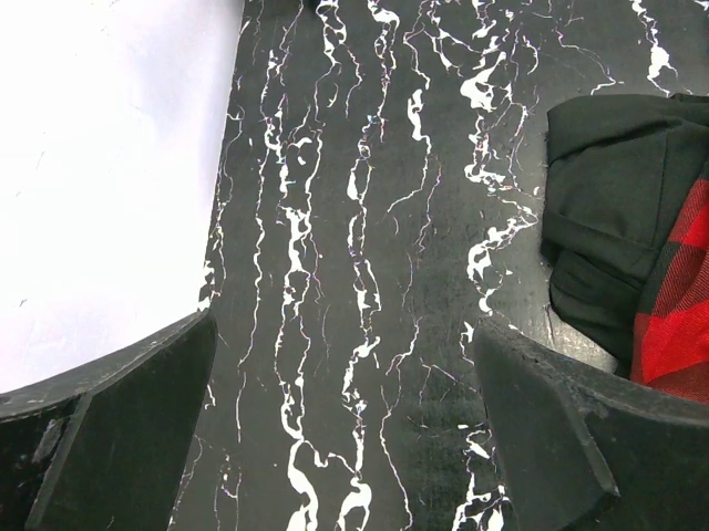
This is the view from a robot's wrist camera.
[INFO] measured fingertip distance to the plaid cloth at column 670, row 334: 17 cm
